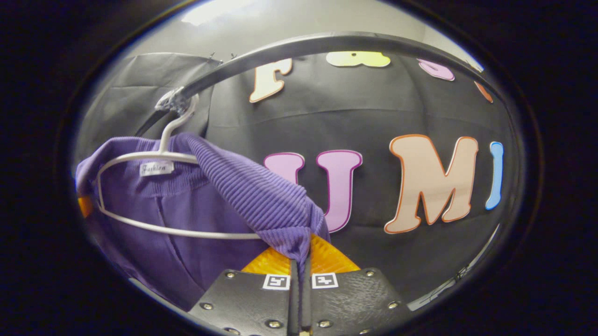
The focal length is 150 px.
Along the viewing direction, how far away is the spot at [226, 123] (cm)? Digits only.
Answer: 54.7
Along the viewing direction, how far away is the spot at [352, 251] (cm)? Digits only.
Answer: 37.5
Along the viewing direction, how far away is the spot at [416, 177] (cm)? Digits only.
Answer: 29.6
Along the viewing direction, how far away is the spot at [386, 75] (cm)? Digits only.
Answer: 32.2
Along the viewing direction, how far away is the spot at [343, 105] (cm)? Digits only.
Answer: 37.7
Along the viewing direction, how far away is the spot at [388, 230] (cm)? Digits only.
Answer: 33.8
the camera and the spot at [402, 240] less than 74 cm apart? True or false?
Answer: True
